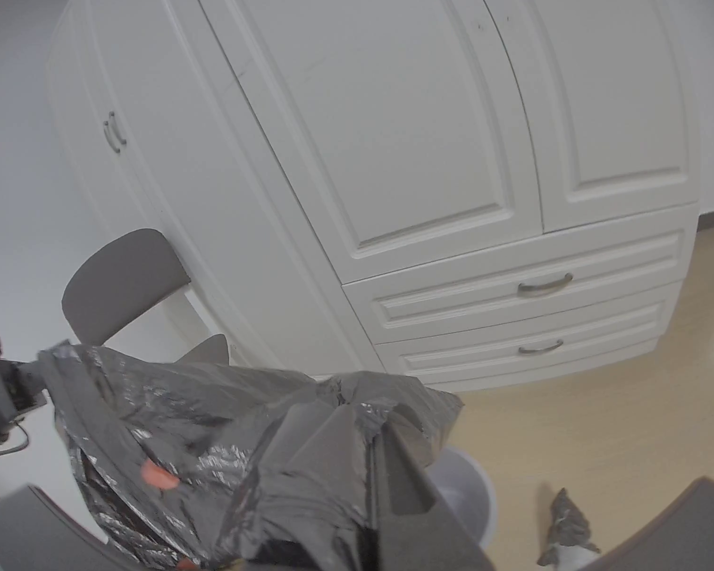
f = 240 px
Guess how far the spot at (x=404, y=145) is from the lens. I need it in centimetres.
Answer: 34.1 cm.
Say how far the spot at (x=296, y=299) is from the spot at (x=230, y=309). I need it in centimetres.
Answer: 23.9 cm.
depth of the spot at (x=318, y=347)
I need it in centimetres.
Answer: 65.3 cm.
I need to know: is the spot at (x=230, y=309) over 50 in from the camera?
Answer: No.
